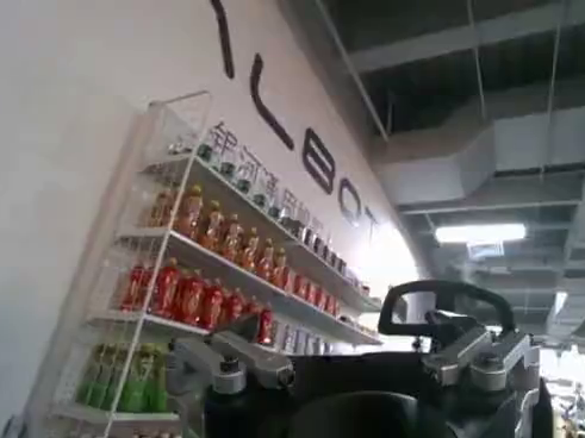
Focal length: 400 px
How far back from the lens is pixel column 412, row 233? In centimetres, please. I'd say 263.2 cm.
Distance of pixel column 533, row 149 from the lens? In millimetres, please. Estimated at 1729 mm.
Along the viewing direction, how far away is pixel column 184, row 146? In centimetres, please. The depth is 79.4 cm.
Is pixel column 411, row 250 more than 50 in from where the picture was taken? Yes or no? Yes.
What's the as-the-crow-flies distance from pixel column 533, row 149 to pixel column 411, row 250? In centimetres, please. I get 104.9 cm.
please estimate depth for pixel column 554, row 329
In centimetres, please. Around 245.0 cm.
